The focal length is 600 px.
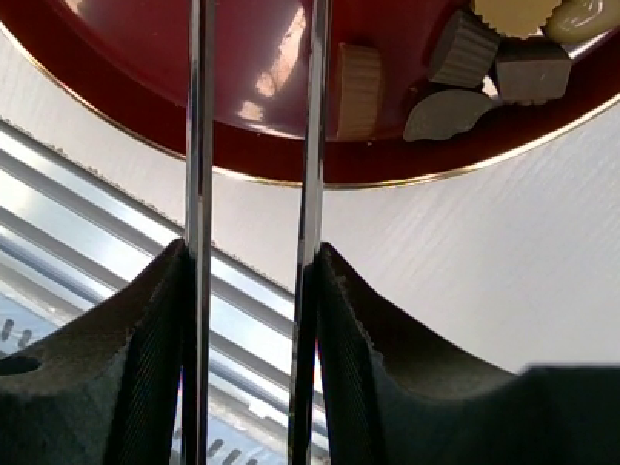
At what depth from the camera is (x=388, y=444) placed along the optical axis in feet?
0.208

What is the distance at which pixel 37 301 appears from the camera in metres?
0.309

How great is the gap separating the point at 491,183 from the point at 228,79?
0.115 meters

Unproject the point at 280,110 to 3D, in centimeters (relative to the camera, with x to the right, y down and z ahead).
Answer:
(-1.2, -5.0, 24.1)

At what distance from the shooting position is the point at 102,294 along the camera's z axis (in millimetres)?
302

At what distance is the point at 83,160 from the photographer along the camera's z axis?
268 millimetres

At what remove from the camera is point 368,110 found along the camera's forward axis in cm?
21.6

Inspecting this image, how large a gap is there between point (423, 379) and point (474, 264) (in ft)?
0.679

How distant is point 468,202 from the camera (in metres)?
0.255

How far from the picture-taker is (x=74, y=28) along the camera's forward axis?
232 mm

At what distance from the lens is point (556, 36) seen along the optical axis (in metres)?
0.207

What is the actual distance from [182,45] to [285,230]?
0.093 meters

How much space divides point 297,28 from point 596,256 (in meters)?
0.155

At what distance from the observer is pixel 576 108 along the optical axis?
207 millimetres

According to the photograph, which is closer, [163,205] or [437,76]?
[437,76]

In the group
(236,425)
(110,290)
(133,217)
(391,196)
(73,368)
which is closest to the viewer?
(73,368)

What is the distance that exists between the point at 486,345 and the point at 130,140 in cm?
18.8

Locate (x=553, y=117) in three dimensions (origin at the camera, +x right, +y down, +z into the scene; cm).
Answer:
(8.3, -4.0, 21.1)

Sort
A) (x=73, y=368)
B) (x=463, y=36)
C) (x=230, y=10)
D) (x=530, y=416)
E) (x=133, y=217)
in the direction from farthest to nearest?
(x=133, y=217) → (x=230, y=10) → (x=463, y=36) → (x=73, y=368) → (x=530, y=416)

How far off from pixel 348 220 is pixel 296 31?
85 millimetres

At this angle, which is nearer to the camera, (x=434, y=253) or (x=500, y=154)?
(x=500, y=154)

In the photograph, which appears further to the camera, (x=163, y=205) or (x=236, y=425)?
(x=236, y=425)

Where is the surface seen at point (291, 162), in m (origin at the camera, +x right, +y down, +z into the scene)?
(-0.007, -0.028, 0.236)
